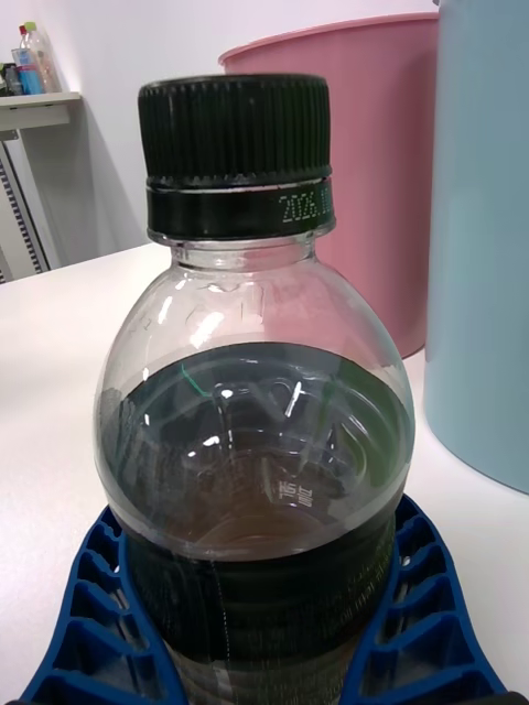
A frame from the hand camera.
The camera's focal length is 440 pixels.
* **more remote of point column 95, row 226 and point column 158, row 66:** Point column 95, row 226
* **farther from lens, point column 466, row 390 or point column 443, row 122:** Point column 466, row 390
* **further back: point column 67, row 262 or point column 509, row 389:** Point column 67, row 262
* **distance from point column 158, row 66 to point column 443, row 122:** 32 in
* **measured depth of point column 409, row 193:** 11 in
